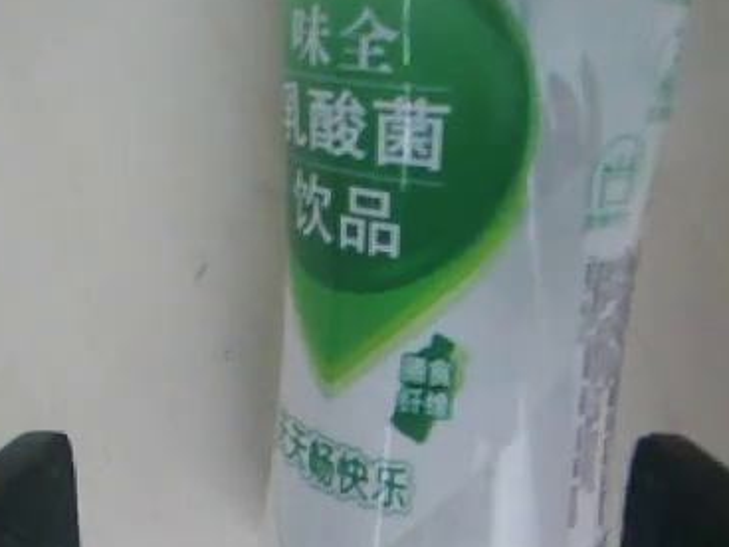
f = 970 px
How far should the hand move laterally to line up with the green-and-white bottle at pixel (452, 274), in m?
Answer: Right by 0.015 metres.
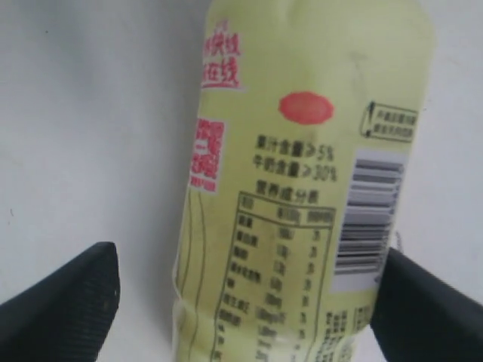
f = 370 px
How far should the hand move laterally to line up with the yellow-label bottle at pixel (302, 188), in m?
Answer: Right by 0.014 metres.
